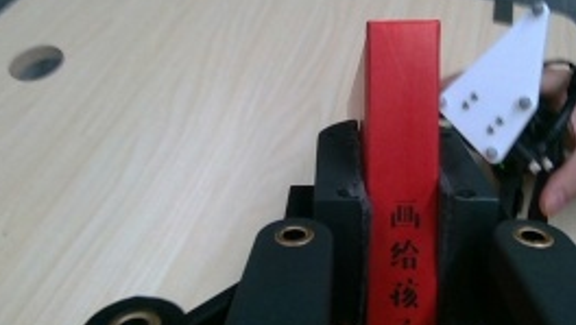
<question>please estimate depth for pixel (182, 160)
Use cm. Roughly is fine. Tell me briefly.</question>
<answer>Maybe 41 cm.</answer>
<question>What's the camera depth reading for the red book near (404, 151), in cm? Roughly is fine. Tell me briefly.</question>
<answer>It's about 8 cm away.</answer>
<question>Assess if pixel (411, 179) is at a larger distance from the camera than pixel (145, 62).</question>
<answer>no</answer>
